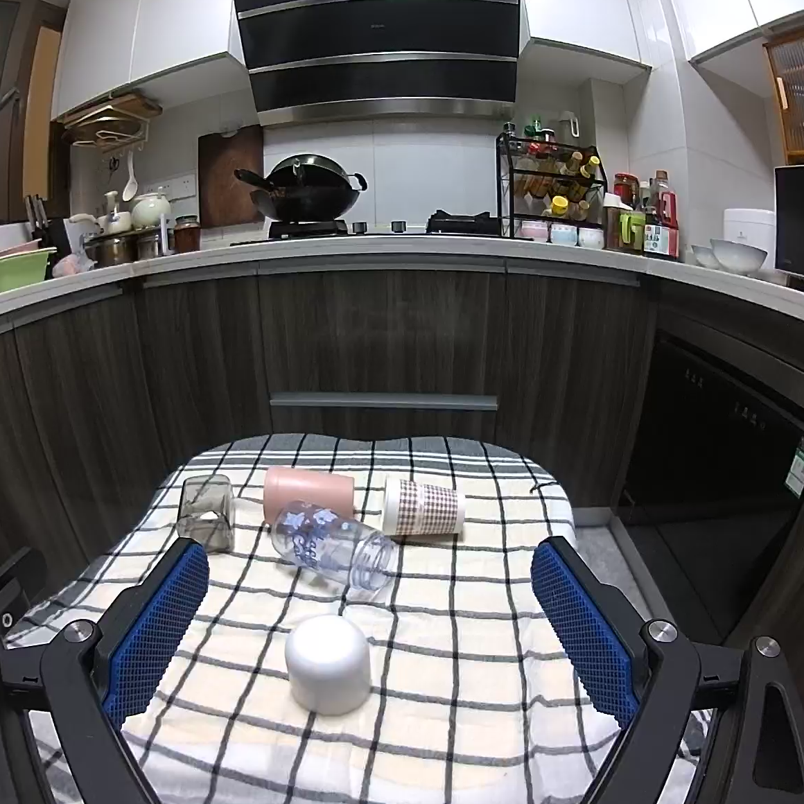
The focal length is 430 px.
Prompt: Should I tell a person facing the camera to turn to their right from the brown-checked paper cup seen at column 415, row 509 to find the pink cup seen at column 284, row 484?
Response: yes

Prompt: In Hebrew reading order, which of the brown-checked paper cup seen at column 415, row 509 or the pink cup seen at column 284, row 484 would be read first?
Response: the brown-checked paper cup

